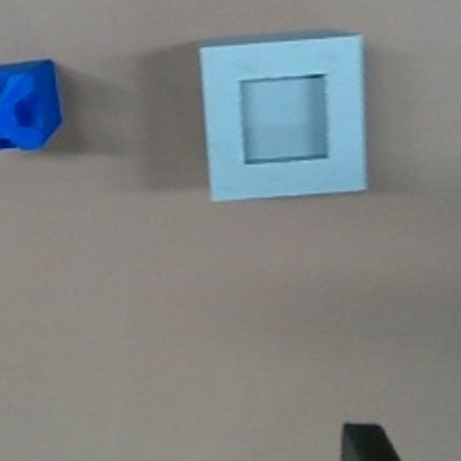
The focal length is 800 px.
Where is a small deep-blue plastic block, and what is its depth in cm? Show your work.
Location: (13, 108)
Endpoints: (3, 64), (13, 146)
Size in the image = √((13 − 3)² + (146 − 64)²) = 83 px
Physical size ≈ 4.9 cm
Depth = focal length × physical size ÷ size in the image = 800 × 4.9 ÷ 83 = 47.2 cm
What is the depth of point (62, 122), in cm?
52.7
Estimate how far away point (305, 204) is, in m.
0.540
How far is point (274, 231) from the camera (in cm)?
54.4
